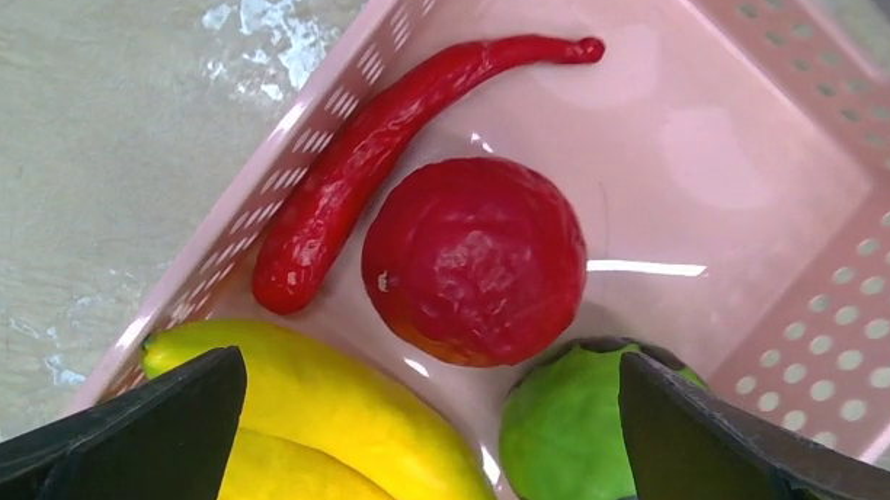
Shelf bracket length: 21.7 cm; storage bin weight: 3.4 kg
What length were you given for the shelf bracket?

21.7 cm

which is nearer, the red chili at pixel (374,156) or the round red fruit at pixel (474,257)

The round red fruit.

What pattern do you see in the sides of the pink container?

The sides are perforated with rows of small holes and slots.

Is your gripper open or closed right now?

Your gripper is open, with its two fingers spread wide apart.

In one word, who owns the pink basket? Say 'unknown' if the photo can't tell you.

Unknown

Width across the round red fruit at pixel (474,257), please. In cm, please.

7.4 centimetres.

